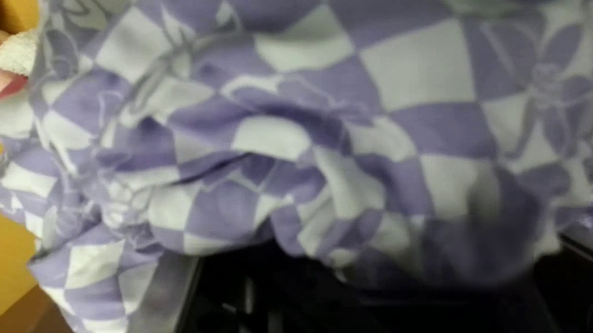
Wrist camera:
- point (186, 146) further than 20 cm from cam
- no
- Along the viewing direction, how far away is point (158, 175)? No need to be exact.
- 10 cm
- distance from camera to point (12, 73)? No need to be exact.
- 32 cm
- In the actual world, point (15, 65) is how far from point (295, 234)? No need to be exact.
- 31 cm
